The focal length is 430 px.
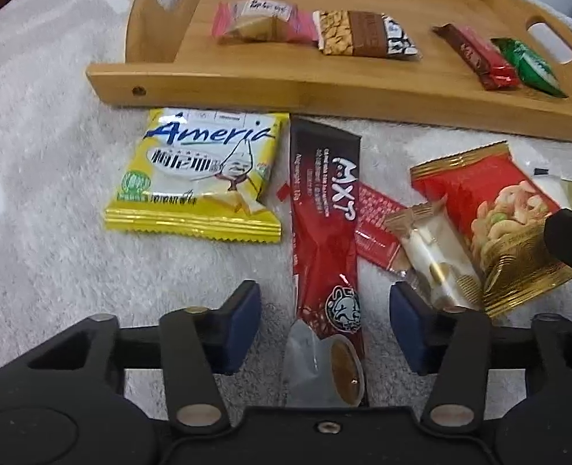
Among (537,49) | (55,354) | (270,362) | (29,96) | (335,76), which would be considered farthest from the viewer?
(537,49)

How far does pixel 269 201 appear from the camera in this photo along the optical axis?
19.9 cm

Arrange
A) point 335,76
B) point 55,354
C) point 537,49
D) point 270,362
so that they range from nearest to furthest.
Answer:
point 55,354 < point 270,362 < point 335,76 < point 537,49

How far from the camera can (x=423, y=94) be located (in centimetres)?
22.3

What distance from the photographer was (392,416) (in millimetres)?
63

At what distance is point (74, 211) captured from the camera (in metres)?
0.193

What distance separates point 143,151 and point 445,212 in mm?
140

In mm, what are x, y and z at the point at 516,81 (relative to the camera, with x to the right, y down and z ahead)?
(165, -107, 265)

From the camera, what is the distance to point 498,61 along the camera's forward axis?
0.264 metres

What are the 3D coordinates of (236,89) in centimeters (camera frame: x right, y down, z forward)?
(-2.7, -7.5, 22.0)

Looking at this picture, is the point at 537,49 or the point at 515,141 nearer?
the point at 515,141

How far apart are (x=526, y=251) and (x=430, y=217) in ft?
0.150

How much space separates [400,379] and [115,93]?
20.2cm

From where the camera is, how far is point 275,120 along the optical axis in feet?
0.695

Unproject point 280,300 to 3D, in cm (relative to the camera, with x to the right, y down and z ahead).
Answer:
(-0.2, 2.7, 17.3)

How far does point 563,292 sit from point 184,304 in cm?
17.9

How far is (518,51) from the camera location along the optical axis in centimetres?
27.3

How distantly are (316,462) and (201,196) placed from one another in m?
0.135

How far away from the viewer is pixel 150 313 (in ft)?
0.554

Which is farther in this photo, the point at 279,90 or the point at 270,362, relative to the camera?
the point at 279,90

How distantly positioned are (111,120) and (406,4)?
28.2cm

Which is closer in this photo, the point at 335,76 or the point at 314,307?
the point at 314,307

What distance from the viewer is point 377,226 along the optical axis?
0.191m
